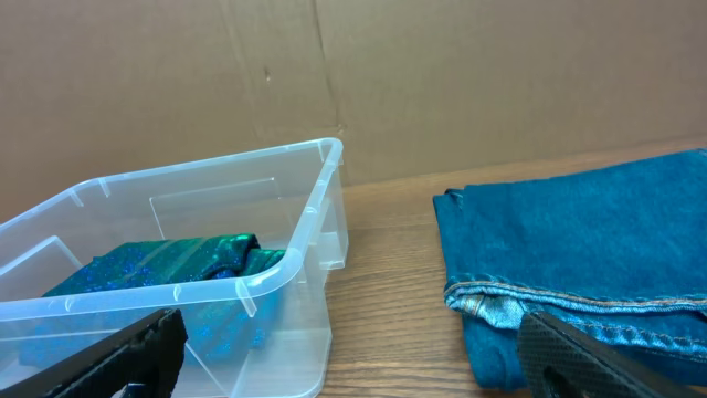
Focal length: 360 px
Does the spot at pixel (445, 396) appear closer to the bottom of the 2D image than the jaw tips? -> yes
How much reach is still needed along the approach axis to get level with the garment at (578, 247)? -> ~195 mm
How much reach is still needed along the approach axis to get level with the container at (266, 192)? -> ~367 mm
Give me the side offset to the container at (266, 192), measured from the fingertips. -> 115 mm left
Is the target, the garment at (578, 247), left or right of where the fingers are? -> right
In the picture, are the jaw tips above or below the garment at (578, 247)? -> below
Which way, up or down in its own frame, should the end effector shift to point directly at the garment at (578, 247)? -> down
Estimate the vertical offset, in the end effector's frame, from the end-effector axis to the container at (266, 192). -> 123 mm down
